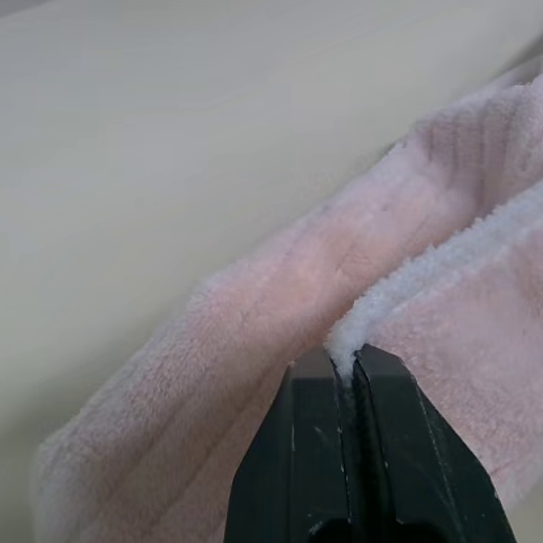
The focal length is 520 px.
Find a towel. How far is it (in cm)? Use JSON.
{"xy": [505, 252], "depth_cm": 11.7}
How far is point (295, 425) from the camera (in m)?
0.070
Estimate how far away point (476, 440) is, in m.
0.102
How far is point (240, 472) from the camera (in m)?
0.067
